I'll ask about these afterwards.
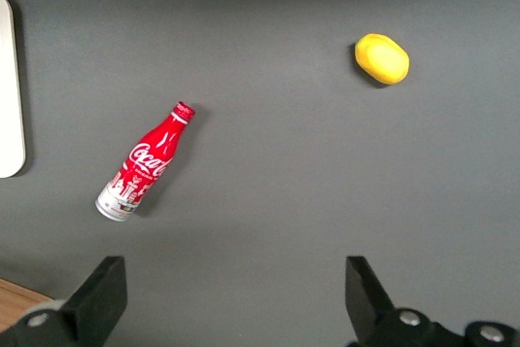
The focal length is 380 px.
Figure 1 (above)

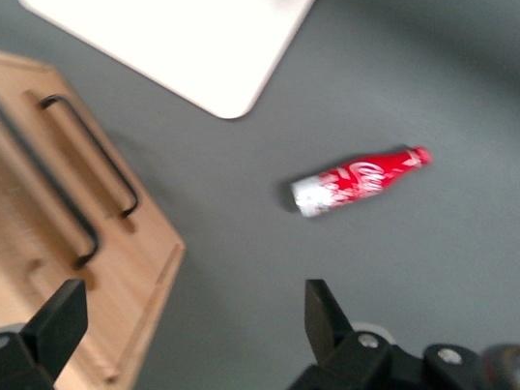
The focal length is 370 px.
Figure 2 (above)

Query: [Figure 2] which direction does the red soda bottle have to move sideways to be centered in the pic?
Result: left
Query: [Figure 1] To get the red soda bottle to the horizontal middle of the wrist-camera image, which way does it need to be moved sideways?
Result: right
